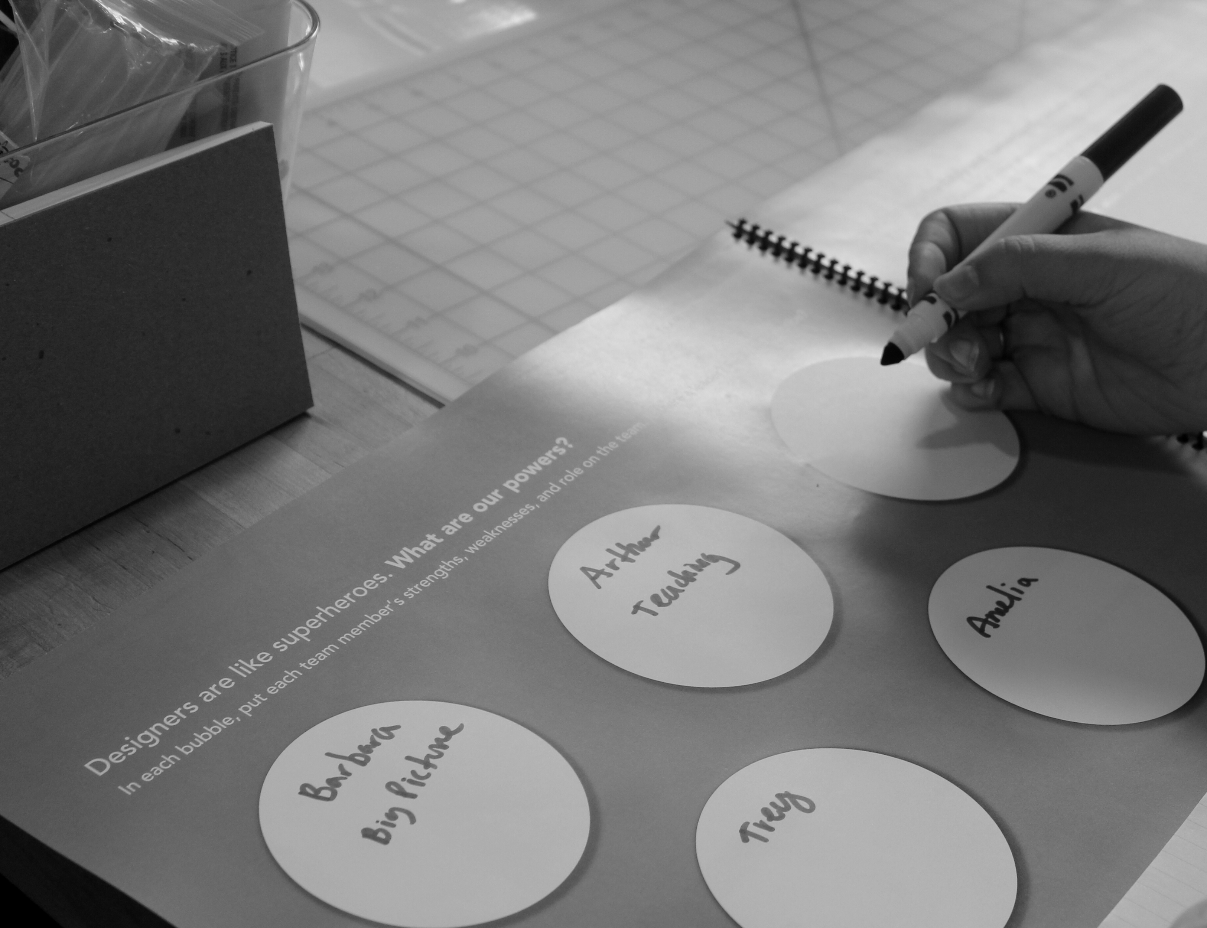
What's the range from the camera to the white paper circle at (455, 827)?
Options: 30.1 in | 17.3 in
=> 17.3 in
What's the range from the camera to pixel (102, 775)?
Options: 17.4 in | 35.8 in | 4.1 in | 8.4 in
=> 17.4 in
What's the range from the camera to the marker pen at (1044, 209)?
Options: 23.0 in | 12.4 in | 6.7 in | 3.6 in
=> 23.0 in
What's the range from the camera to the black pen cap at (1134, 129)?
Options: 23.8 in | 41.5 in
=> 23.8 in
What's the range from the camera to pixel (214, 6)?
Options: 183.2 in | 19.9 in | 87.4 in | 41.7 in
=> 19.9 in
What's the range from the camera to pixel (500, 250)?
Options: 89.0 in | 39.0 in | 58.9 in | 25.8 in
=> 25.8 in
